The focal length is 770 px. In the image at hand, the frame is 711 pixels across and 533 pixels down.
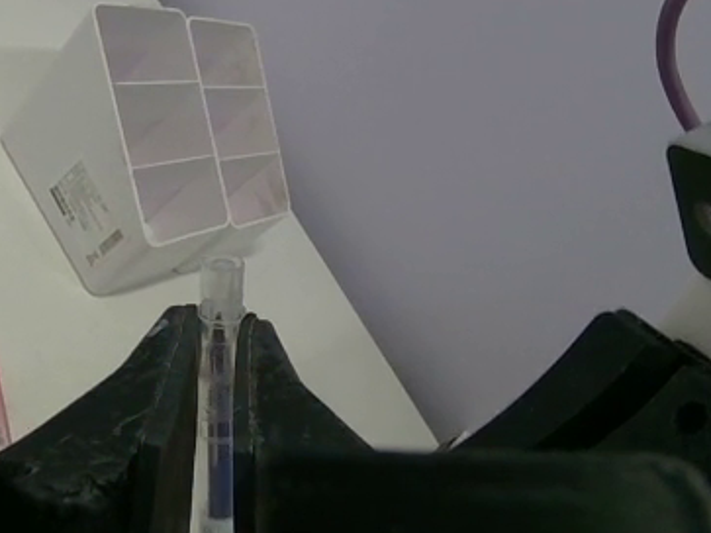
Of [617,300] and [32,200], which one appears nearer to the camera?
[32,200]

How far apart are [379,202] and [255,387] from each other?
703 millimetres

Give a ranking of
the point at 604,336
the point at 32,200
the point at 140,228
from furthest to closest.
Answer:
the point at 32,200 > the point at 140,228 > the point at 604,336

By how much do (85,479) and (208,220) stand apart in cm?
50.6

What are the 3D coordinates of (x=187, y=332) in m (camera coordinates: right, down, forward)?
(-0.029, 0.011, 0.128)

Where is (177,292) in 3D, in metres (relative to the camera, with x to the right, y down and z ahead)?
(-0.139, 0.021, 0.588)

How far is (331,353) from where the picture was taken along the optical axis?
2.340 ft

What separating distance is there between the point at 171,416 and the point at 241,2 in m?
0.803

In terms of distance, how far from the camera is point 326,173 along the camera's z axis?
820mm

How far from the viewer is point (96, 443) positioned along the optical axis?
0.081 metres

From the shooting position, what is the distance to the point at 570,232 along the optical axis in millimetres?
732

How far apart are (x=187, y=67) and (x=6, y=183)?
0.152m

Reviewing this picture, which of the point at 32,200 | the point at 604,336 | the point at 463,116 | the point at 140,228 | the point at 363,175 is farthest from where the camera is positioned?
the point at 363,175

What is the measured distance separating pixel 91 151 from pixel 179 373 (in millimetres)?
411

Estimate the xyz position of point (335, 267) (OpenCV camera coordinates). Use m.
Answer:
(-0.023, 0.001, 0.832)

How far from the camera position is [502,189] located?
74.8cm

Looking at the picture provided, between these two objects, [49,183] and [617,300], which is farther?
[617,300]

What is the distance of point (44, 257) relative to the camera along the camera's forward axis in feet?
1.629

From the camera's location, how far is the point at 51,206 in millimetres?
509

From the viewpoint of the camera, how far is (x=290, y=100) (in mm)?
821

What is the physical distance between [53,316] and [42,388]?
0.055 meters

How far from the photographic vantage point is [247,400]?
0.321 feet

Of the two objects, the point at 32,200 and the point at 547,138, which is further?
the point at 547,138
